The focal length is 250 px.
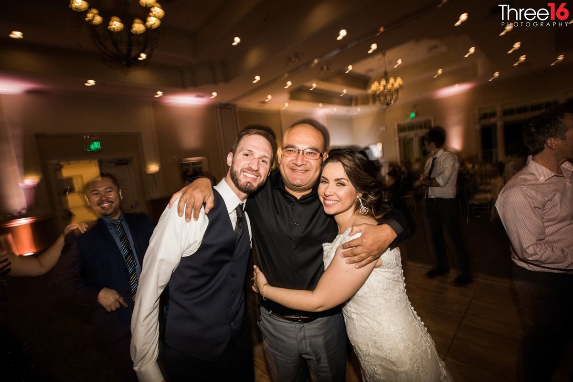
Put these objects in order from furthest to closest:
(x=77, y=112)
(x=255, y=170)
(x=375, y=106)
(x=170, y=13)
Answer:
(x=375, y=106), (x=77, y=112), (x=170, y=13), (x=255, y=170)

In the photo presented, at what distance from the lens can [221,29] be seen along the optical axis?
538 cm

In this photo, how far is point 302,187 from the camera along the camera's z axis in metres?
1.51

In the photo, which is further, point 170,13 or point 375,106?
point 375,106

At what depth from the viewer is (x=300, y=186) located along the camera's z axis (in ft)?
4.90

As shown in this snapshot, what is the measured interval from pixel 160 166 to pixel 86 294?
6734 millimetres

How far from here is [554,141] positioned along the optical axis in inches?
60.9

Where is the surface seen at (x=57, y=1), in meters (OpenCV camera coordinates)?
(-3.98, -3.29, 4.32)

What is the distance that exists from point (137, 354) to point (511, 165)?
5.62m

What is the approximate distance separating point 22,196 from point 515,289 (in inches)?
338

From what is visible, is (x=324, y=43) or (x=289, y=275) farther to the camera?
(x=324, y=43)

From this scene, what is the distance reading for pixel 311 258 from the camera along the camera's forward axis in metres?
1.45

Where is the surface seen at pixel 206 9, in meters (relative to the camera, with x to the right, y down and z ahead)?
(-1.65, -3.77, 5.14)

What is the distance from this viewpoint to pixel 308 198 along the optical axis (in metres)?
1.53

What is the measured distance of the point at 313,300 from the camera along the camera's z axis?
3.82 feet

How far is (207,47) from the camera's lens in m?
5.82

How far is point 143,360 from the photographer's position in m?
1.11

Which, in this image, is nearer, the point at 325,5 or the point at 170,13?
the point at 325,5

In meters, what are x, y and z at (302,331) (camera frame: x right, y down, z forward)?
(0.09, 0.82, 1.45)

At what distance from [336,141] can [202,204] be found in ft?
35.8

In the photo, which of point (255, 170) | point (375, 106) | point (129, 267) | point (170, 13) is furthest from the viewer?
point (375, 106)

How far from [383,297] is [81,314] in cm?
447

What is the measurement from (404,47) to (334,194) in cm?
697
